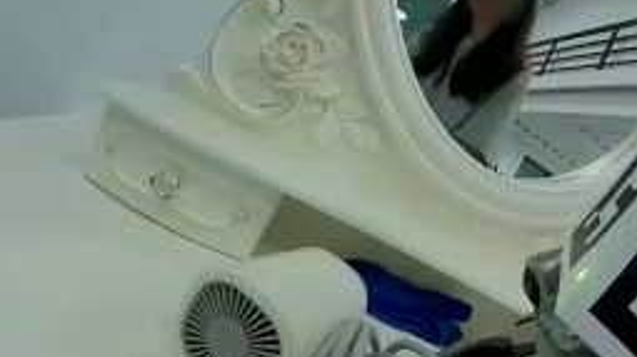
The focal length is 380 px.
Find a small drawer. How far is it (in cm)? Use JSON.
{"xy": [171, 183], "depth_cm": 30.3}
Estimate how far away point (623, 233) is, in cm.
9.0
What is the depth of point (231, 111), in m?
0.406
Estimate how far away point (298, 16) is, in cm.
37.6
